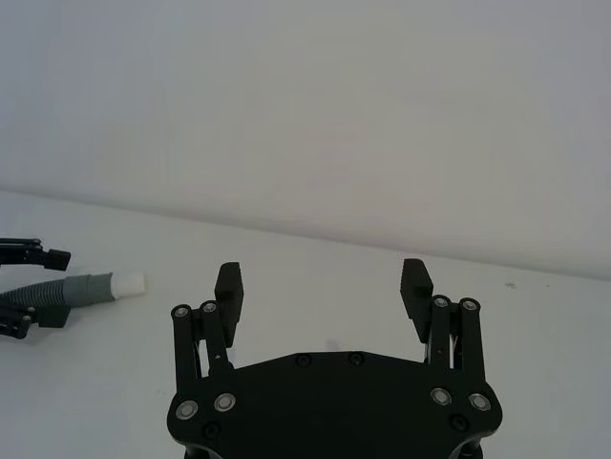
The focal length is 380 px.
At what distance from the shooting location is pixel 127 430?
24.5 cm

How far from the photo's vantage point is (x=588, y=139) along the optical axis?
35.2 centimetres

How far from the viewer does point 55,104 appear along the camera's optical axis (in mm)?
439

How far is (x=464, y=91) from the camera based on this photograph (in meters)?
0.348

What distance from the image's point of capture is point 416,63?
0.343m

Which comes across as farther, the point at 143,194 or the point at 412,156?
the point at 143,194

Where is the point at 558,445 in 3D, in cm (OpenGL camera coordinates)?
(17.0, -14.6, -25.2)

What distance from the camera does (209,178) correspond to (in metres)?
0.453

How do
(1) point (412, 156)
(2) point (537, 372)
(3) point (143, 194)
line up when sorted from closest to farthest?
(2) point (537, 372) → (1) point (412, 156) → (3) point (143, 194)

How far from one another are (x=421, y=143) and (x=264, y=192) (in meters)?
0.184

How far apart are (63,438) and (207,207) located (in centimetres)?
29.0

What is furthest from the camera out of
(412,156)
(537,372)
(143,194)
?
(143,194)

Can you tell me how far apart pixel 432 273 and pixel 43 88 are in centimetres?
48.7

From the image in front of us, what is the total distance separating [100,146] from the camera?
0.460 meters

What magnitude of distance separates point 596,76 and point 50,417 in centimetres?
50.6

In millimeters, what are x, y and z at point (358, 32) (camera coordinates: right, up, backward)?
(46, 178, -338)

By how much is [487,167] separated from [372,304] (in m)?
0.183

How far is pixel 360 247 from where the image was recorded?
0.437 metres

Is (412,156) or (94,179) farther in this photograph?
(94,179)

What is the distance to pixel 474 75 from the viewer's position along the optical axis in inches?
13.36

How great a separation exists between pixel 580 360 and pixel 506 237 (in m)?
0.146

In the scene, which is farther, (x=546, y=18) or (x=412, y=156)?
(x=412, y=156)

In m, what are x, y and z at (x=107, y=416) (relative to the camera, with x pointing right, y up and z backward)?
(-0.136, -0.127, -0.253)
